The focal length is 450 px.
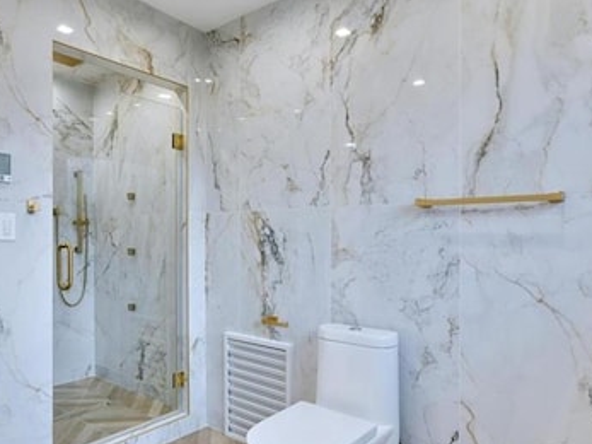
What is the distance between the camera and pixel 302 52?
2.43 metres

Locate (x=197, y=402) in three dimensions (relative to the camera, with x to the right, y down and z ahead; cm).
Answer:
(-63, 113, 275)

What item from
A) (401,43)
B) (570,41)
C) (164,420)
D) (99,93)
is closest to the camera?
(570,41)

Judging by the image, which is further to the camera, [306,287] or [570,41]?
[306,287]

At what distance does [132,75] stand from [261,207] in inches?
42.7

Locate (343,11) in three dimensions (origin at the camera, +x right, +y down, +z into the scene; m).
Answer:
(0.22, -1.02, 2.28)

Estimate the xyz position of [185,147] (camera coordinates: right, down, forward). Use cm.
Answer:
(-71, -46, 281)

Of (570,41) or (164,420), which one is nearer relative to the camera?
(570,41)

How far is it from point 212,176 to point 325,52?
3.27ft

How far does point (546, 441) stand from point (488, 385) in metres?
0.25

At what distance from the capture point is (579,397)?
164 centimetres

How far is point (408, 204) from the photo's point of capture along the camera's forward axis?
204 cm

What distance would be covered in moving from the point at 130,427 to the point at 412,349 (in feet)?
5.52

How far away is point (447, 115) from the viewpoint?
1.95 meters

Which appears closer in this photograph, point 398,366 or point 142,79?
point 398,366

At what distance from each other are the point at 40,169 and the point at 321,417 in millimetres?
1666

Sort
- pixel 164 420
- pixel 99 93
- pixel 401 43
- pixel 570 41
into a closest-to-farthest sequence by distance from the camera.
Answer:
pixel 570 41 < pixel 401 43 < pixel 164 420 < pixel 99 93

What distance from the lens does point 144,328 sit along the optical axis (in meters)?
3.13

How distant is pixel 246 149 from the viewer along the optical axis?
2639mm

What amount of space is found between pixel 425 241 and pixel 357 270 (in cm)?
36

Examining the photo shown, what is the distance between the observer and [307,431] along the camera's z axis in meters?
1.74

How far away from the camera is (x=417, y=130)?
2025mm

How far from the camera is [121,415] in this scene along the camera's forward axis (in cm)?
272
